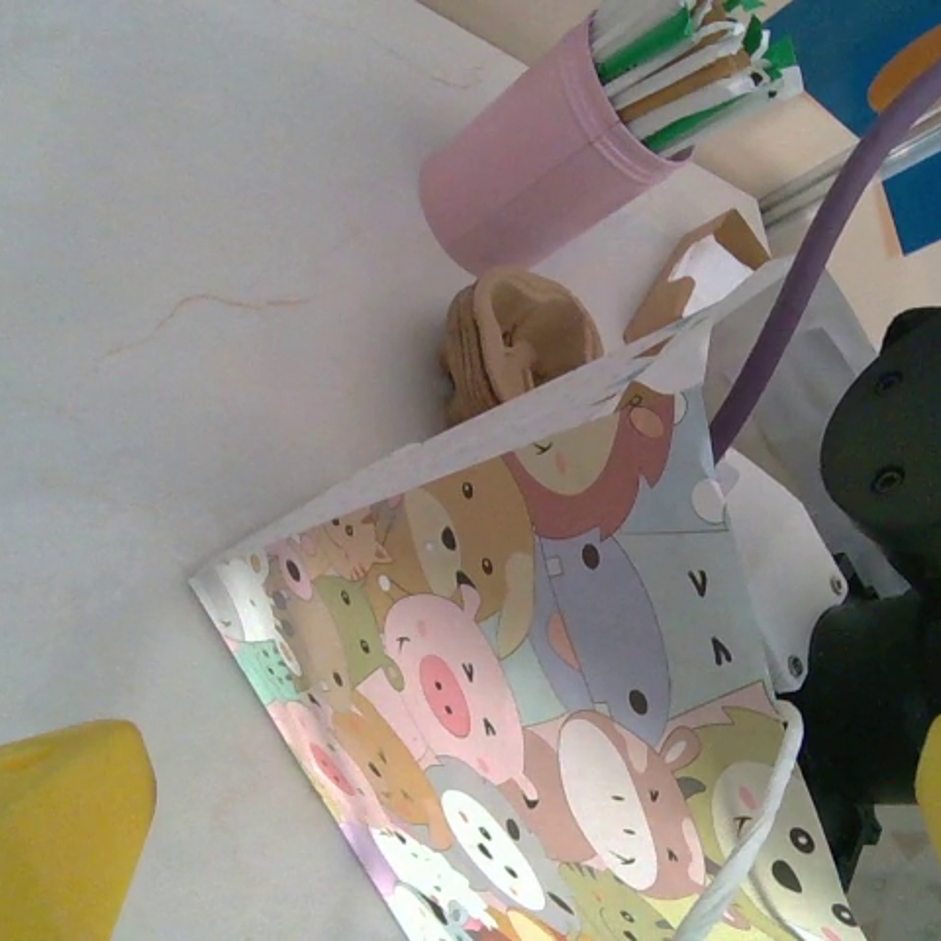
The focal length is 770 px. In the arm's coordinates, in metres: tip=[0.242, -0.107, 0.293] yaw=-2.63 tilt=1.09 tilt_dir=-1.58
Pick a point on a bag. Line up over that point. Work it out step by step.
Bag: pixel (538, 645)
Spot straight below the gripper: (9, 801)
Gap right in the image ≈ 0.066 m
Gap up in the image ≈ 0.033 m
Image right, in the arm's axes = (cos(yaw), sin(yaw)) = (cos(-2.63), sin(-2.63)) = (-0.872, -0.490)
Image up, in the arm's axes = (-sin(yaw), cos(yaw)) = (0.490, -0.872)
Move = gap right × image right + gap up × image up = 0.066 × (-0.872, -0.490) + 0.033 × (0.490, -0.872) = (-0.041, -0.061) m
New position = tip + move = (0.242, -0.107) + (-0.041, -0.061) = (0.201, -0.168) m
Distance to move = √((-0.041)² + (-0.061)²) = 0.073 m
Lined up before moving (within 0.02 m)? 0.073 ≥ 0.02, so no
